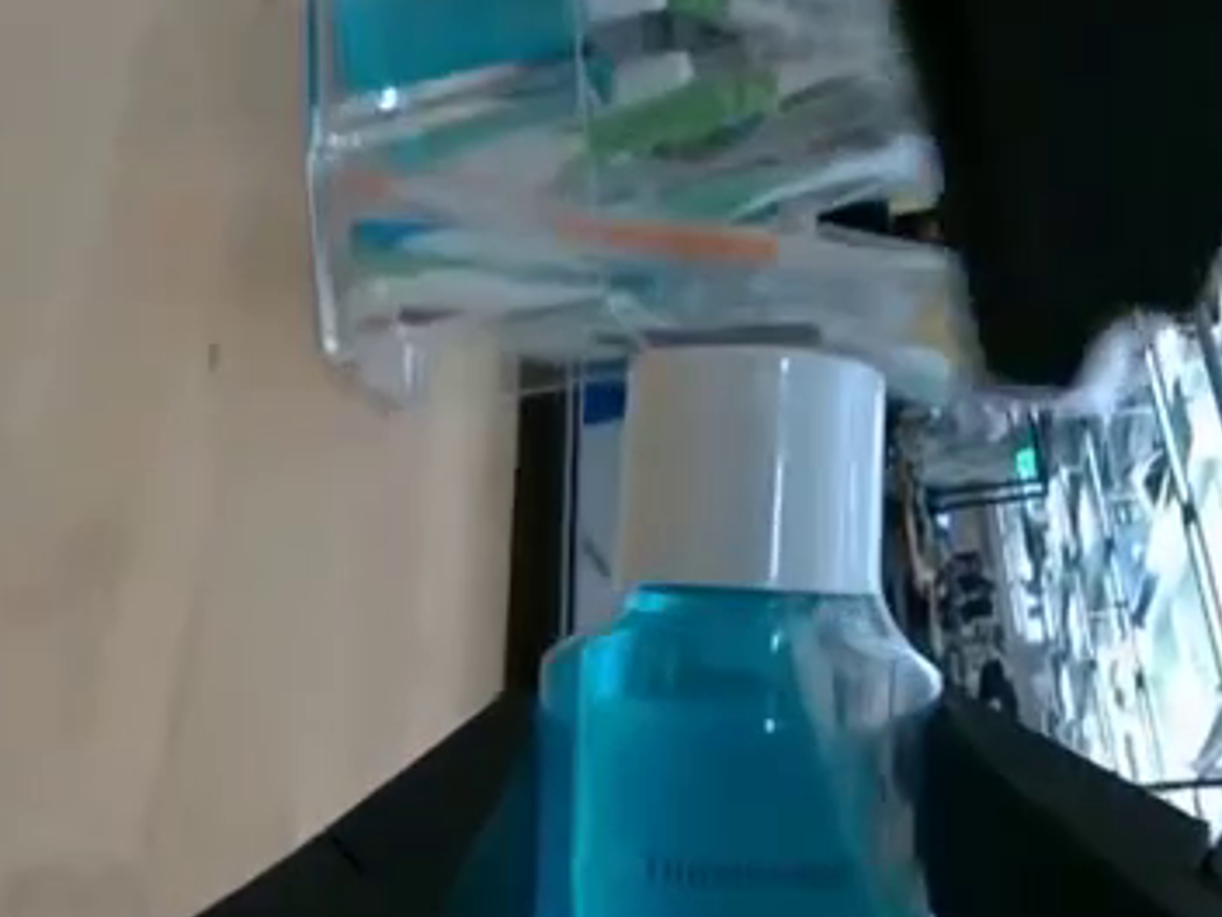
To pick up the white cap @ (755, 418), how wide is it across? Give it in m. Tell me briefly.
The real-world width of the white cap @ (755, 418) is close to 0.022 meters.
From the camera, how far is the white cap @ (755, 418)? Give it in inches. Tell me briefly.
Measured from the camera, the white cap @ (755, 418) is 3.7 inches away.
